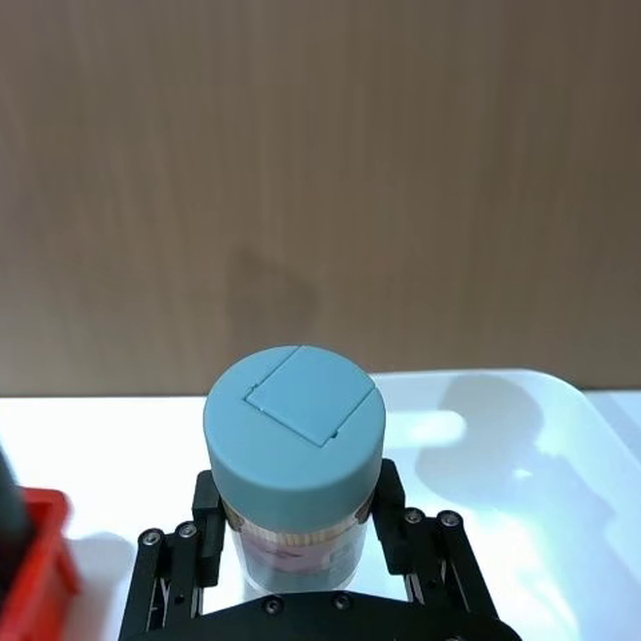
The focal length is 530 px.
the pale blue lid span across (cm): 4.3
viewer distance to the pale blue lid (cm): 13.2
